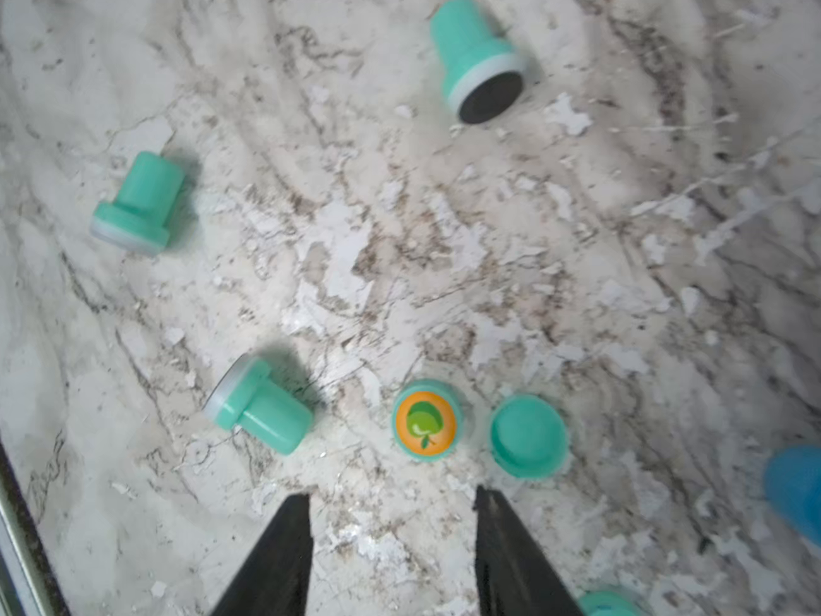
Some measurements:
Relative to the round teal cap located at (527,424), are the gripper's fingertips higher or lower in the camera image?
In the camera image, the gripper's fingertips appear lower than the round teal cap located at (527,424).
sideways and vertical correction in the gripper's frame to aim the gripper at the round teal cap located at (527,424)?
Move 51 mm right and 23 mm down.
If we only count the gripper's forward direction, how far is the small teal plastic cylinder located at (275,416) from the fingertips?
It's 52 mm.
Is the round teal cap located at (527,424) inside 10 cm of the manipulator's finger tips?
yes
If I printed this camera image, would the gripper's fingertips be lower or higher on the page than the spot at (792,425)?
In the camera image, the gripper's fingertips appear lower than the spot at (792,425).
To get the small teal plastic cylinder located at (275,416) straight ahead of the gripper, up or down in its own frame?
The gripper should go down.
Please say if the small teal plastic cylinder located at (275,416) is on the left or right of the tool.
Left, that's it.
